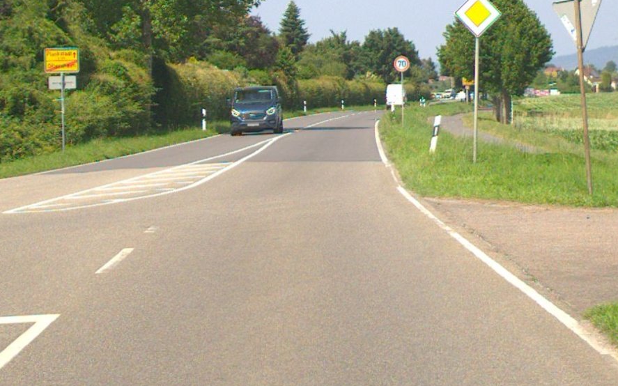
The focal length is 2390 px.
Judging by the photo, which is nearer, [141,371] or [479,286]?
[141,371]

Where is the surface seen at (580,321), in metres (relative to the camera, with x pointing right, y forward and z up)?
(1.70, 14.98, -0.80)

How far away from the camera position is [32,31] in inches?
3148

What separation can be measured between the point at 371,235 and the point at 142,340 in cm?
962

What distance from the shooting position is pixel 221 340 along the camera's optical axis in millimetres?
14208

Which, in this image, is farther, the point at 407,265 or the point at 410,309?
the point at 407,265

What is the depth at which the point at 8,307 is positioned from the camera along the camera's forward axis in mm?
16875

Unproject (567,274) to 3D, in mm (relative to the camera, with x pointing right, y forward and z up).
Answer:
(2052, 18963, -641)

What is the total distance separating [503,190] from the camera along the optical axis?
106 ft

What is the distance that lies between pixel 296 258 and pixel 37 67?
2329 inches

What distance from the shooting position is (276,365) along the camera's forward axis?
13.0 m

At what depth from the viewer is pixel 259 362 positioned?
1307 centimetres

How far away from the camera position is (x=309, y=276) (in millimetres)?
18836

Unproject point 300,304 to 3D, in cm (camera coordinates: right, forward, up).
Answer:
(-6, 1653, -77)

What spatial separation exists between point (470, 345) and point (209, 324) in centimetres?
219

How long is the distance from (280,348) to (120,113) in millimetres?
64381

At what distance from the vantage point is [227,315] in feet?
51.6

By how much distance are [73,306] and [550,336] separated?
3.97 metres

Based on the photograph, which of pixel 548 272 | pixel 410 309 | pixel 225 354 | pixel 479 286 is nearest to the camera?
pixel 225 354

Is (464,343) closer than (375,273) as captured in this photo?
Yes

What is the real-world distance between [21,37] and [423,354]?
67380 mm

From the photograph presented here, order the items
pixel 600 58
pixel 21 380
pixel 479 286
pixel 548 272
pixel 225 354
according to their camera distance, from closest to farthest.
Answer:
pixel 21 380 → pixel 225 354 → pixel 479 286 → pixel 548 272 → pixel 600 58

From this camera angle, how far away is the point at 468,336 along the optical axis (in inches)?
560
